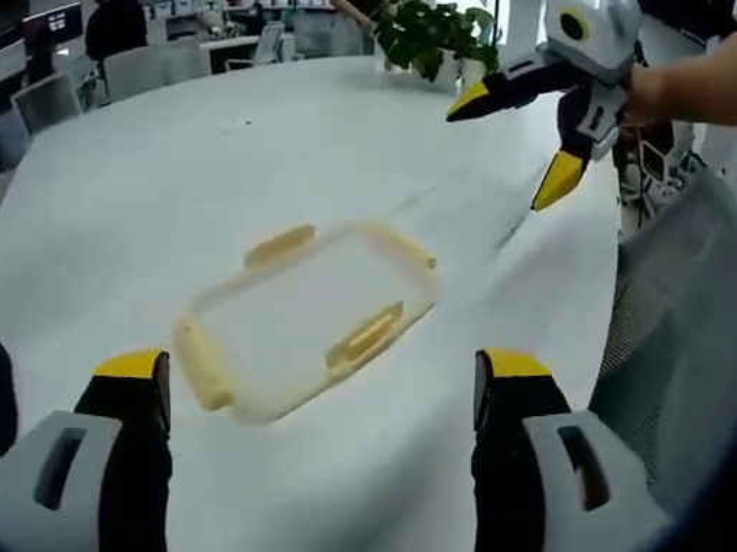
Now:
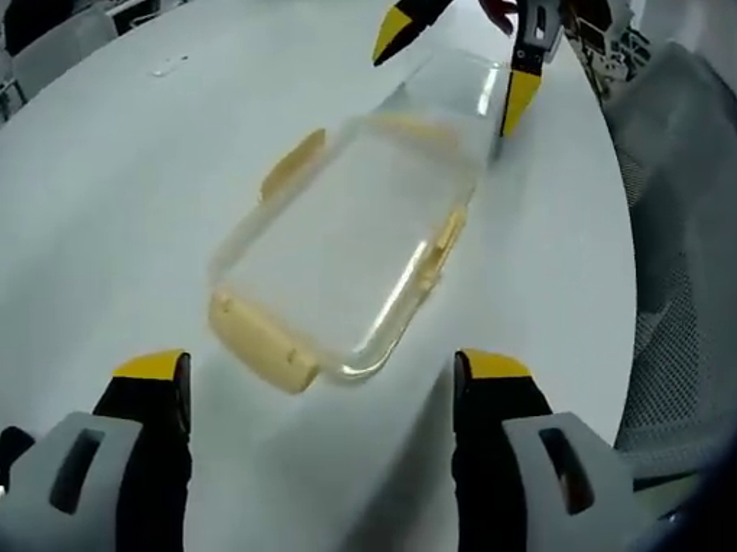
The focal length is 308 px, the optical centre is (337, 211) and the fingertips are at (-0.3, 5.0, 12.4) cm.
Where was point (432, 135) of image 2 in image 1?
[414, 255]
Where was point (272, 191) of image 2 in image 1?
[254, 264]
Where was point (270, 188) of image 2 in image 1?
[252, 262]
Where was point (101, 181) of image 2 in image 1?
[142, 202]
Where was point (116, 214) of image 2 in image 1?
[142, 233]
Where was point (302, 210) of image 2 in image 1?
[274, 285]
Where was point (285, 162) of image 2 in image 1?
[269, 245]
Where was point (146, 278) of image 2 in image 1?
[144, 291]
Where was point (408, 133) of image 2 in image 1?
[393, 248]
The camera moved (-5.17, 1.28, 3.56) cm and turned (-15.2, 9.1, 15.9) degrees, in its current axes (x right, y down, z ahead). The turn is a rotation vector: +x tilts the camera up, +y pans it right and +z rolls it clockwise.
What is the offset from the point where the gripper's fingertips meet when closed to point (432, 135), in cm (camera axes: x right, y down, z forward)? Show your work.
Match in image 1: (414, 255)
Lens distortion: small
Corrected for the turn = (414, 255) rotated by (15.2, -9.1, -15.9) degrees = (362, 158)
Shift in x = 362 - 432 = -70 px
Pixels from centre = 362 - 337 = 25 px
Depth = (focal length * move right - pixels from centre * move ahead) / shift = (308 * (-5.17) - 25 * 3.56) / (-70) = (-1592.36 - 89) / (-70) = -1681.36 / (-70) = 24.0 cm
Right of the camera ~ 7.9 cm
Down from the camera ~ -6.3 cm
From the fingertips = (right, down, depth) - fingertips = (7.9, -6.3, 24.0) - (-0.3, 5.0, 12.4) = (8.2, -11.3, 11.6) cm
Between the fingers? no
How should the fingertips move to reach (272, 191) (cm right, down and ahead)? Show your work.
Match in image 1: (254, 264)
Lens distortion: small
Corrected for the turn = (254, 264) rotated by (15.2, -9.1, -15.9) degrees = (209, 212)
Shift in x = 209 - 272 = -63 px
Pixels from centre = 209 - 337 = -128 px
Depth = (focal length * move right - pixels from centre * move ahead) / shift = (308 * (-5.17) - (-128) * 3.56) / (-63) = (-1592.36 - (-455.68)) / (-63) = -1136.68 / (-63) = 18.0 cm
Right of the camera = (x - centre x) * depth / focal length = (272 - 337) * 18.0 / 308 = -3.8 cm
Down from the camera = (y - centre y) * depth / focal length = (191 - 211) * 18.0 / 308 = -1.2 cm
From the fingertips = (right, down, depth) - fingertips = (-3.8, -1.2, 18.0) - (-0.3, 5.0, 12.4) = (-3.5, -6.2, 5.6) cm
Between the fingers? no
